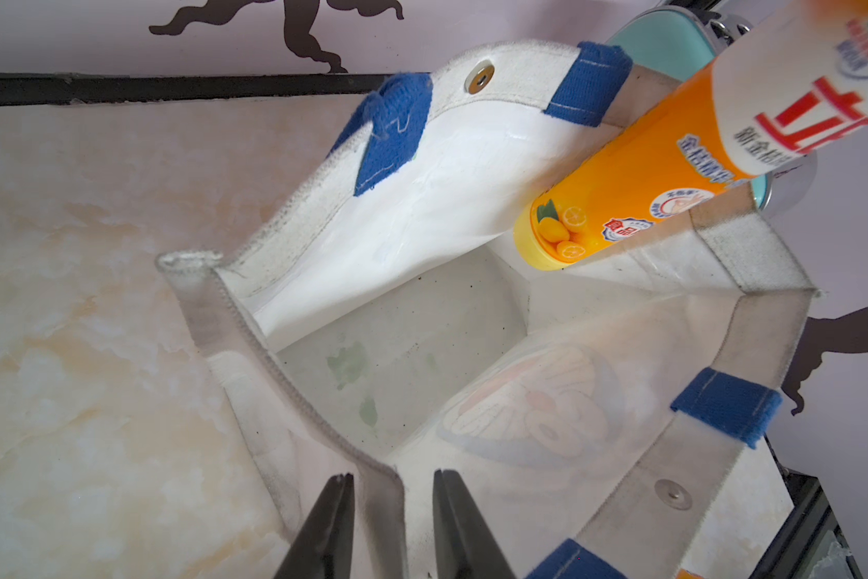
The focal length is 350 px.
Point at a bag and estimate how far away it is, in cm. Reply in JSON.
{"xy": [398, 355], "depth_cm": 35.2}
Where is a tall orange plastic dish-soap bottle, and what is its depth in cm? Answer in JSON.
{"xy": [788, 91], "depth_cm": 12.0}
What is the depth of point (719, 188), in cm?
15.7
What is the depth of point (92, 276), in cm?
26.9
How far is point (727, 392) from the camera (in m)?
0.197
